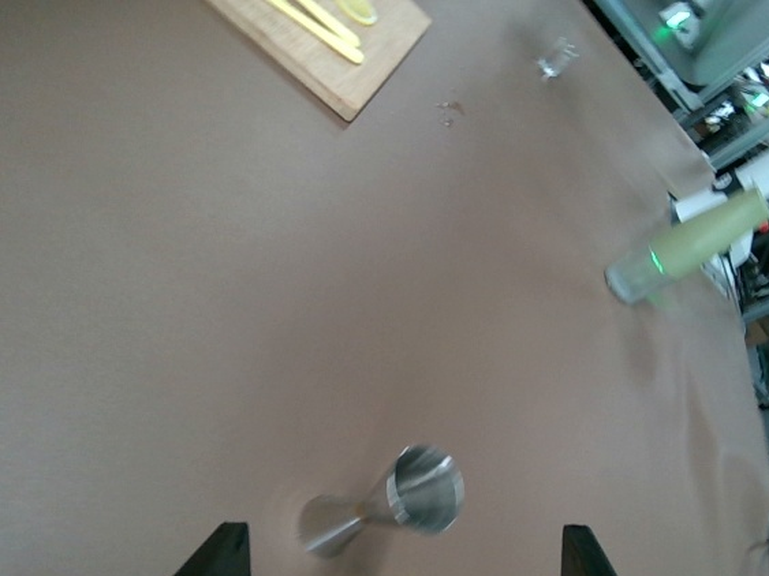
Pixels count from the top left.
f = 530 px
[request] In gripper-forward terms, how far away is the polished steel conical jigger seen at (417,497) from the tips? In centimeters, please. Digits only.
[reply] 12.5
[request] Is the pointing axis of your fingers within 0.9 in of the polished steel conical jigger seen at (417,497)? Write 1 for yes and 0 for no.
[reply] 0
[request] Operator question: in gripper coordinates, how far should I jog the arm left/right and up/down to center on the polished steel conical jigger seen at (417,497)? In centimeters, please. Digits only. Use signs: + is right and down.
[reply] [-0.3, 4.0]
